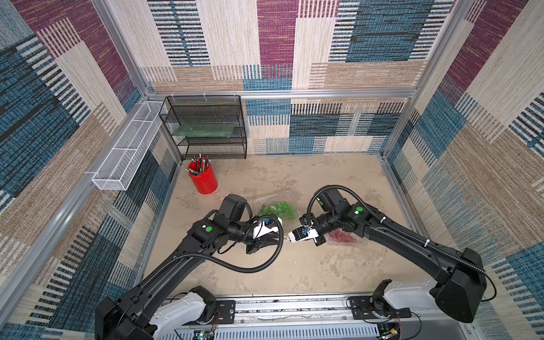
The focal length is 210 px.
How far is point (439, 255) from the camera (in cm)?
43.9
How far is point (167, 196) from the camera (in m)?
1.133
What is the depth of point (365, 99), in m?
1.016
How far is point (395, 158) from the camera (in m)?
1.180
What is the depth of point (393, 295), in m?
0.608
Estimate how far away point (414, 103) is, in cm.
98.8
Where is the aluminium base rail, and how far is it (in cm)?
(327, 317), 74.1 cm
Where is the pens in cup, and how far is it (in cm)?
(199, 165), 101.1 cm
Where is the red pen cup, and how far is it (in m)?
(201, 173), 0.972 m
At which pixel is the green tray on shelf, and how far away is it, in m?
(189, 130), 1.000 m
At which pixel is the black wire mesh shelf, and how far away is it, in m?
(198, 125), 1.092 m
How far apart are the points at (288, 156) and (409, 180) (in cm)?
63.6
